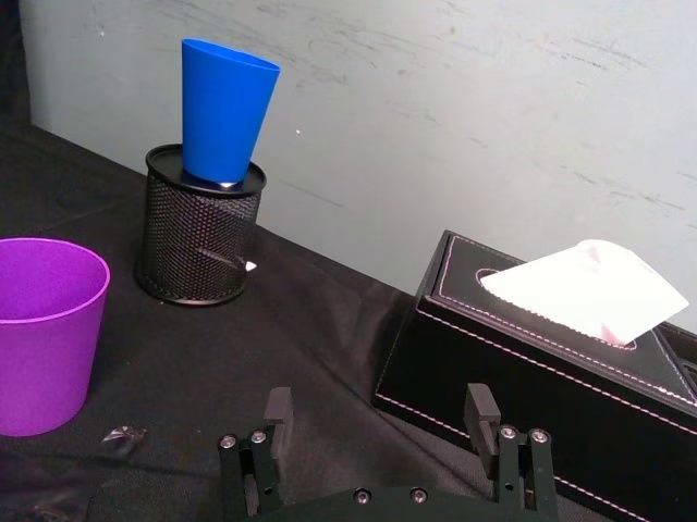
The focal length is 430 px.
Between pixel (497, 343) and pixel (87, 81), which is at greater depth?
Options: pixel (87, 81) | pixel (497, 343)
pixel (87, 81)

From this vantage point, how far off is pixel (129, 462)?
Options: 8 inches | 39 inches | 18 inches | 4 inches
8 inches

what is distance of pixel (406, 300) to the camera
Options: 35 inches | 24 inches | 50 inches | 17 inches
17 inches

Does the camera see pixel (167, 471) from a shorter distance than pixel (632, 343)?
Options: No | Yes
Yes

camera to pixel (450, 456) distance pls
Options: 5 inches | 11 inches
11 inches

